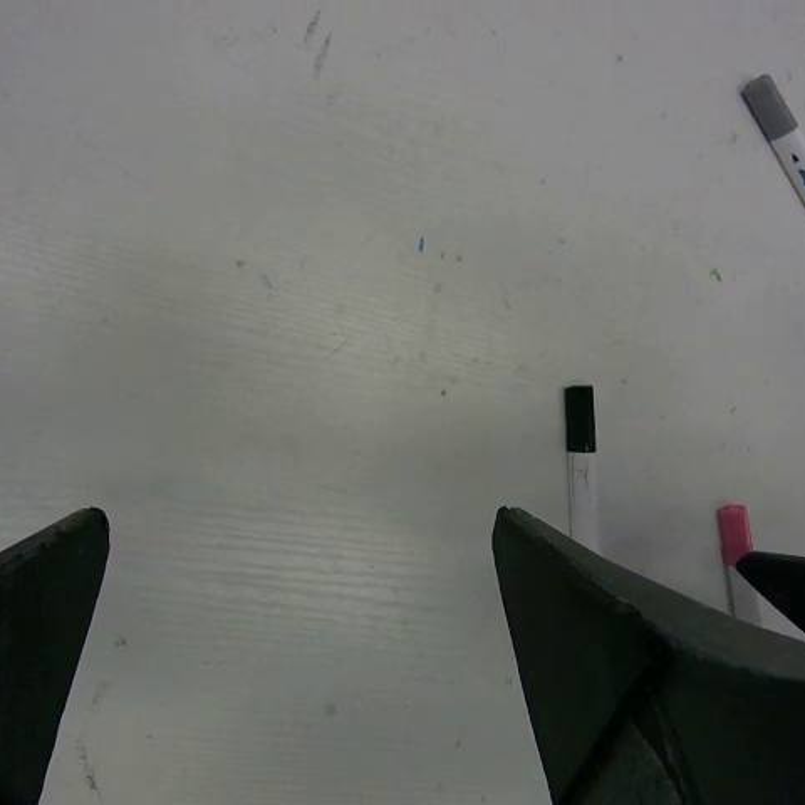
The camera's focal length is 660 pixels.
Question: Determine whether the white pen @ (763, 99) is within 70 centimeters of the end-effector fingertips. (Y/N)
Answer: Y

